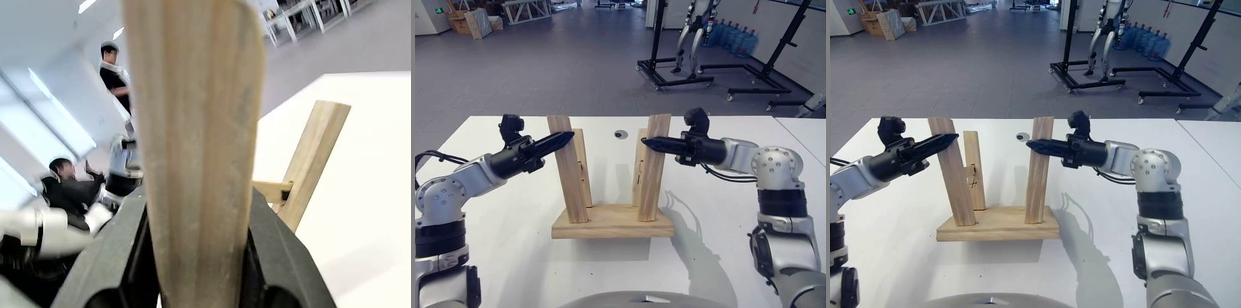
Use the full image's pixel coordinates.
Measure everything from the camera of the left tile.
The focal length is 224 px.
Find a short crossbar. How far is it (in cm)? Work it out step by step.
Position in the image: (273, 193)
Edges: (272, 202), (273, 181)
Apparent span = sqrt((273 - 272)^2 + (202 - 181)^2) = 21 px
Physical span ≈ 1.7 cm
Depth = focal length * physical span / apparent span = 224 * 1.7 / 21 = 18.1 cm
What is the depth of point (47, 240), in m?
0.329
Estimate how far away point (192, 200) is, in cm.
5.6
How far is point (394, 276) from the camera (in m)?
0.219
